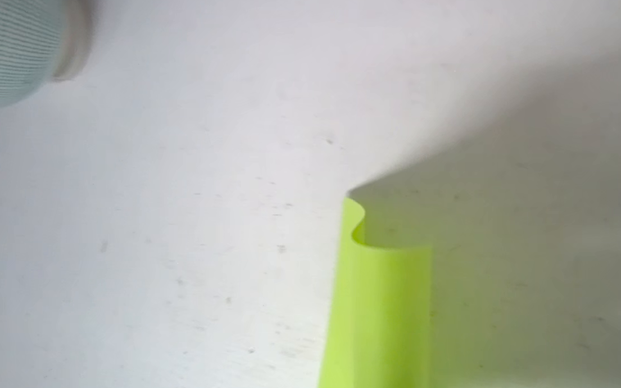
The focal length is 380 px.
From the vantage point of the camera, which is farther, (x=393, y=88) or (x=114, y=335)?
(x=114, y=335)

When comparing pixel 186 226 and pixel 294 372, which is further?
pixel 186 226

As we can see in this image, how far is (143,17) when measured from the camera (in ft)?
0.753

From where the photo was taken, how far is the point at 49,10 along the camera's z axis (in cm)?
22.7

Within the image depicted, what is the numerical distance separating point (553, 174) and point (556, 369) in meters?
0.057

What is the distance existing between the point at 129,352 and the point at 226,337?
3.12 inches

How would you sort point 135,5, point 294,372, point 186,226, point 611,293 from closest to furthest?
1. point 611,293
2. point 294,372
3. point 186,226
4. point 135,5

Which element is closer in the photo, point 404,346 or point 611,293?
point 404,346

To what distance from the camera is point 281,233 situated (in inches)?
6.60

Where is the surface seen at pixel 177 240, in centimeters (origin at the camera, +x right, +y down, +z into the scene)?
(-6.4, 2.3, 20.8)

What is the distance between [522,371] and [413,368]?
67mm

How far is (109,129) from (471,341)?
22.1cm

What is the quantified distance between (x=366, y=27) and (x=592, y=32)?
3.01 inches

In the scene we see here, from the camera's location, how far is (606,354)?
0.094 m

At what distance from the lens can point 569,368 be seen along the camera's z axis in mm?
100

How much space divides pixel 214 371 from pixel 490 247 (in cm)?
14.5

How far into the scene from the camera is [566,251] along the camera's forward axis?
0.334ft

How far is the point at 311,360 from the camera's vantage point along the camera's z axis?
156 mm

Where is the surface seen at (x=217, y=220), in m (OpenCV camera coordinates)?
(-0.041, 0.013, 0.191)

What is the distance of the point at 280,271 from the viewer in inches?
6.58

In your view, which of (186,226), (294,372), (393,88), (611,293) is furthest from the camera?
(186,226)

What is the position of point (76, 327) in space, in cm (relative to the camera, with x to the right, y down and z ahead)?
(-14.2, 8.0, 26.5)

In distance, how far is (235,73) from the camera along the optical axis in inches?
7.34
